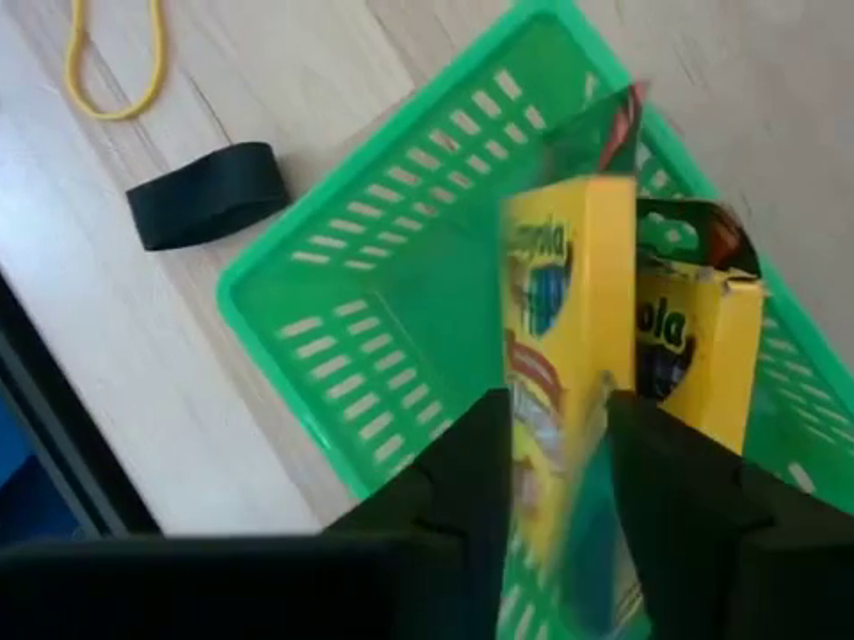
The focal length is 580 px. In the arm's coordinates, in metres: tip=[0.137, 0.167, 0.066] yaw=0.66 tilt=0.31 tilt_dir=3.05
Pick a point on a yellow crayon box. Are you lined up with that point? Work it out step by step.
Yellow crayon box: pixel (557, 304)
Where the gripper would land: (567, 415)
Error right in the image ≈ -0.003 m
Error up in the image ≈ 0.020 m
Image right, in the arm's axes = (cos(yaw), sin(yaw)) = (cos(0.66), sin(0.66)) = (0.790, 0.613)
Image up, in the arm's axes = (-sin(yaw), cos(yaw)) = (-0.613, 0.790)
Move = error right · image right + error up · image up = -0.003 · (0.790, 0.613) + 0.020 · (-0.613, 0.790) = (-0.015, 0.014) m
Target = tip + move = (0.137, 0.167) + (-0.015, 0.014) = (0.122, 0.181) m
Distance to move = √((-0.015)² + 0.014²) = 0.021 m
Lined up (within 0.02 m)? 0.021 ≥ 0.02, so no
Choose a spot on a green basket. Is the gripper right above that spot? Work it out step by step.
Green basket: pixel (390, 232)
Where the gripper would land: (567, 415)
Error right in the image ≈ -0.061 m
Error up in the image ≈ 0.034 m
Image right, in the arm's axes = (cos(yaw), sin(yaw)) = (cos(0.66), sin(0.66)) = (0.790, 0.613)
Image up, in the arm's axes = (-sin(yaw), cos(yaw)) = (-0.613, 0.790)
Move = error right · image right + error up · image up = -0.061 · (0.790, 0.613) + 0.034 · (-0.613, 0.790) = (-0.069, -0.011) m
Target = tip + move = (0.137, 0.167) + (-0.069, -0.011) = (0.068, 0.156) m
Distance to move = √((-0.069)² + (-0.011)²) = 0.070 m
Lined up (within 0.02 m)? 0.070 ≥ 0.02, so no
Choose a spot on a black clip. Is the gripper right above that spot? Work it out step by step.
Black clip: pixel (209, 192)
Where the gripper would land: (567, 415)
Error right in the image ≈ -0.126 m
Error up in the image ≈ 0.047 m
Image right, in the arm's axes = (cos(yaw), sin(yaw)) = (cos(0.66), sin(0.66)) = (0.790, 0.613)
Image up, in the arm's axes = (-sin(yaw), cos(yaw)) = (-0.613, 0.790)
Move = error right · image right + error up · image up = -0.126 · (0.790, 0.613) + 0.047 · (-0.613, 0.790) = (-0.128, -0.040) m
Target = tip + move = (0.137, 0.167) + (-0.128, -0.040) = (0.009, 0.127) m
Distance to move = √((-0.128)² + (-0.040)²) = 0.134 m
Lined up (within 0.02 m)? 0.134 ≥ 0.02, so no
